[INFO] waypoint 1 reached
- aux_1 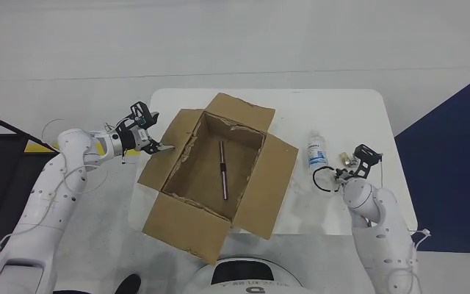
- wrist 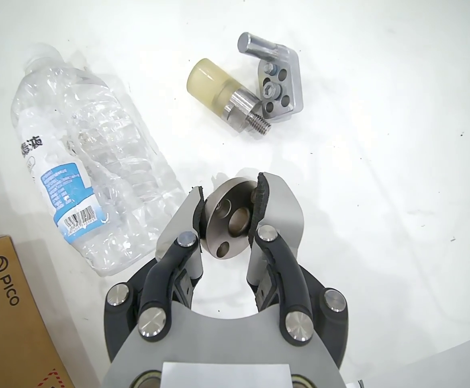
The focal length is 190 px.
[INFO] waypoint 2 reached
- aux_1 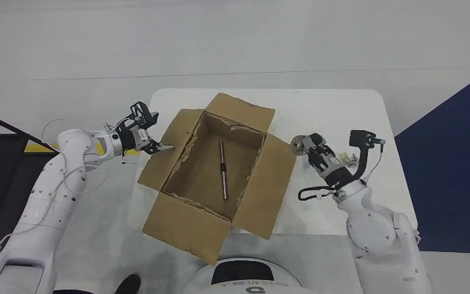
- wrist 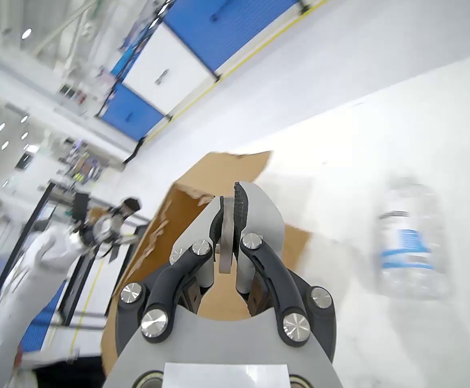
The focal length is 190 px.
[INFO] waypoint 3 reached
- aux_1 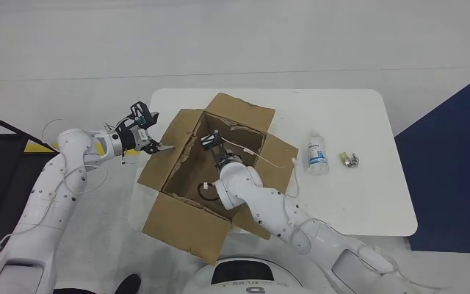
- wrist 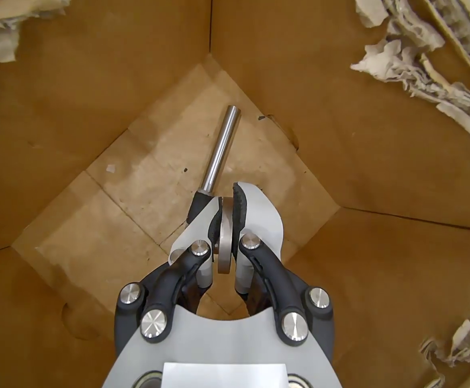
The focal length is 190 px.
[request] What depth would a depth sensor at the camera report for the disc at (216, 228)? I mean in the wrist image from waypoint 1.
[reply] Around 4.0 inches
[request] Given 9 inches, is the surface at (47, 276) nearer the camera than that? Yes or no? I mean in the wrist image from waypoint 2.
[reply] No
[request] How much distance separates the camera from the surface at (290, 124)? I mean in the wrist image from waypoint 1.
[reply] Around 5.4 inches
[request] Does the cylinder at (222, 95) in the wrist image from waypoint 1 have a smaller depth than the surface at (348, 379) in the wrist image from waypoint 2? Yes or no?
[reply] Yes
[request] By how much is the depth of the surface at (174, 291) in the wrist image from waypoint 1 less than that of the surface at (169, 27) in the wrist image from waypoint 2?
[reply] 95.8 inches
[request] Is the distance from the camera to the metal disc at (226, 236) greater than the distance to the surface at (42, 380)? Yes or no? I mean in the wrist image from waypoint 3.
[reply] No
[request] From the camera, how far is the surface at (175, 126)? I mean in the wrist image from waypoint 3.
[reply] Around 7.6 inches
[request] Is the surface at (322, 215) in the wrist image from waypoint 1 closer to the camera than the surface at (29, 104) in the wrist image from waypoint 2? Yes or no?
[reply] Yes
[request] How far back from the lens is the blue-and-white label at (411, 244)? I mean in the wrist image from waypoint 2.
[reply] Around 8.8 inches
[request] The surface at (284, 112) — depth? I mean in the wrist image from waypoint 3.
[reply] Around 6.9 inches
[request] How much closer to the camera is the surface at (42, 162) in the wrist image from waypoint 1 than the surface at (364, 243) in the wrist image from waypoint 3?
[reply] 1.9 inches
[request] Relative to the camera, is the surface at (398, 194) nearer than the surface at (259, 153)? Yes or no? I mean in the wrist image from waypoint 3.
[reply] Yes
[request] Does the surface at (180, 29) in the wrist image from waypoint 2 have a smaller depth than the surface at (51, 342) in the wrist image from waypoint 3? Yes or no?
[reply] No
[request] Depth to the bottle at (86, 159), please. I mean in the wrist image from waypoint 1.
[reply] Around 4.8 inches
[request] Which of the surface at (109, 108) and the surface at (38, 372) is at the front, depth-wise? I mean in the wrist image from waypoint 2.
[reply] The surface at (38, 372)
